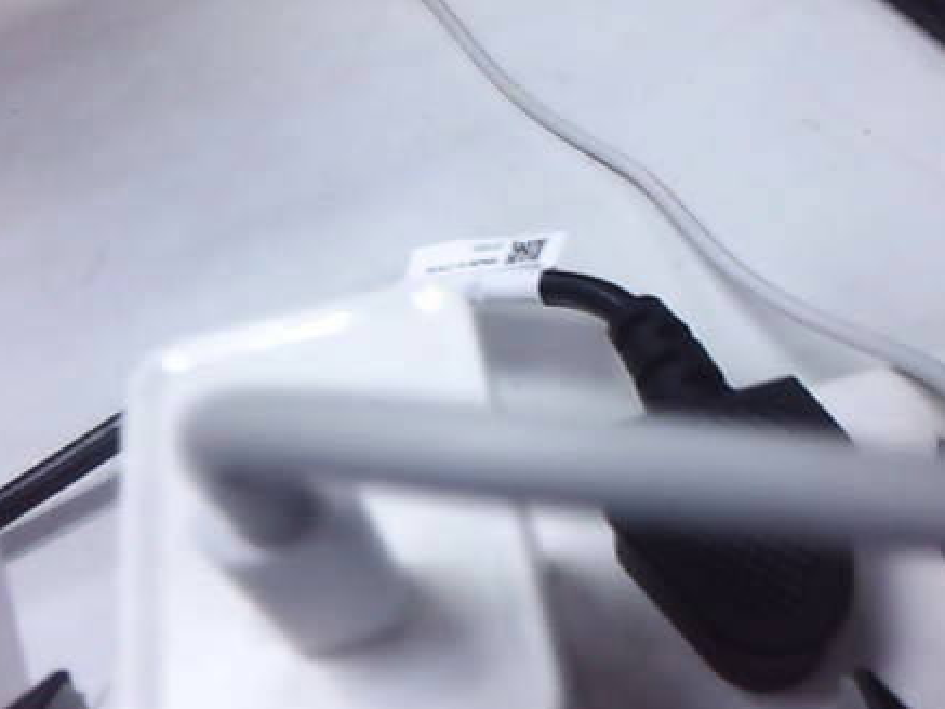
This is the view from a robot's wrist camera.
Input: How far are the pincers' tips from the charger located at [347, 569]? [cm] No need to be exact. Answer in JSON.
Output: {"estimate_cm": 3}
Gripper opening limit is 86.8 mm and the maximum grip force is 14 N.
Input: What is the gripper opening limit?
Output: 86.8 mm
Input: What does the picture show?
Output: A blurry close-up of a white power adapter with a thick cable, a black plug with a labelled cord, and a thin pale cable on a white surface.
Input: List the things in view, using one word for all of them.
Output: electronics
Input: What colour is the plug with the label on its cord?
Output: black
